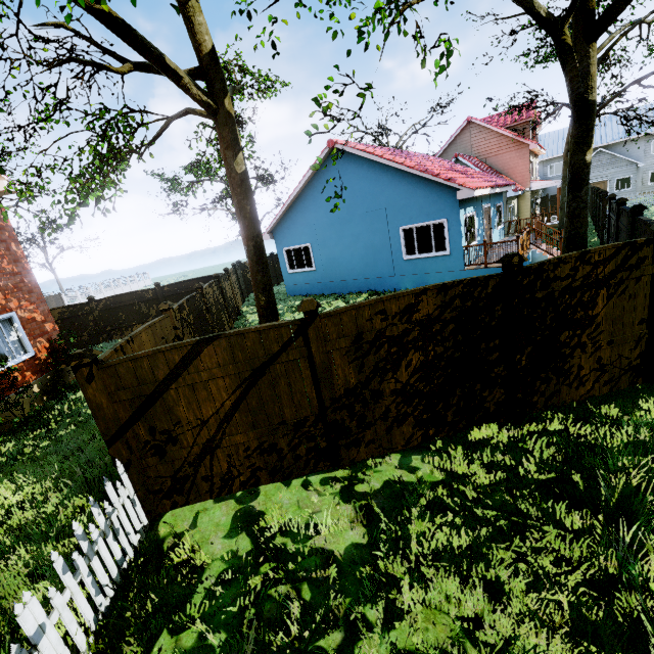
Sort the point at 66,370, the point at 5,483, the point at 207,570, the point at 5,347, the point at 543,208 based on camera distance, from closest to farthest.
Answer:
the point at 207,570, the point at 5,483, the point at 5,347, the point at 66,370, the point at 543,208

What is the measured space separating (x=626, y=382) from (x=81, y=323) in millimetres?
19952

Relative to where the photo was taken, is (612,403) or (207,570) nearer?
(207,570)

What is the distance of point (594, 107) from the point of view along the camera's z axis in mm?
7414

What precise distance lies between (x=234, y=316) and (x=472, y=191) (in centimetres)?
1124

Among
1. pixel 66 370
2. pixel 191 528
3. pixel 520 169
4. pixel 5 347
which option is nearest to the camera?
pixel 191 528

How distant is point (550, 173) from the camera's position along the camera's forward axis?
131ft

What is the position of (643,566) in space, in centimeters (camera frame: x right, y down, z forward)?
(289, 219, 298)

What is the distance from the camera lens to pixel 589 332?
5.00 meters

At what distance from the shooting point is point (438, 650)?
8.57ft

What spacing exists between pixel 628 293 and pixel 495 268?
8027 mm

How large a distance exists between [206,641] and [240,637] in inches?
12.8

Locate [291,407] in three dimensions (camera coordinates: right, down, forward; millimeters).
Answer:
(-494, 1124, 4582)

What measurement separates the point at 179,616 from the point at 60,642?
958 mm

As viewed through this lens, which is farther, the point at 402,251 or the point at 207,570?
the point at 402,251

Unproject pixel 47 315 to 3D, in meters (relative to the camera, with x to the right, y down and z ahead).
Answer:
(-9.49, -0.40, 11.10)

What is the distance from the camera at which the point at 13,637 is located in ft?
10.8

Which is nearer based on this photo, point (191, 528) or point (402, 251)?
point (191, 528)

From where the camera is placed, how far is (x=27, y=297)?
10.4 meters

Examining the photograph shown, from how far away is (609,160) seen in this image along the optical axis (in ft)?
113

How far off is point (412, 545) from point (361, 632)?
3.17 ft

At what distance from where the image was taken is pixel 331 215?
51.9 feet

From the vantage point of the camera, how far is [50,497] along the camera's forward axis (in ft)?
16.5
